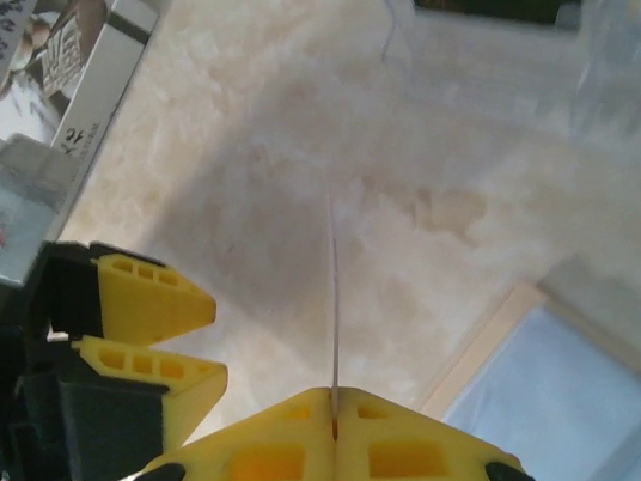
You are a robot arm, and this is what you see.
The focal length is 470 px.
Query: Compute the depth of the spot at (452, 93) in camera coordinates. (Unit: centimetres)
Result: about 25 centimetres
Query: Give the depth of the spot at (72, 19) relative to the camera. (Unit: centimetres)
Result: about 45 centimetres
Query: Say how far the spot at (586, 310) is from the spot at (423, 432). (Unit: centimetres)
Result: about 16 centimetres
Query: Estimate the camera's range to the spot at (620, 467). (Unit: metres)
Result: about 0.18 metres
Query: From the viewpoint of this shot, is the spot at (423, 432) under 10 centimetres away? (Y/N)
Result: Y
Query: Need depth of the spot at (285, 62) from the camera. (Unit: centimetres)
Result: about 33 centimetres
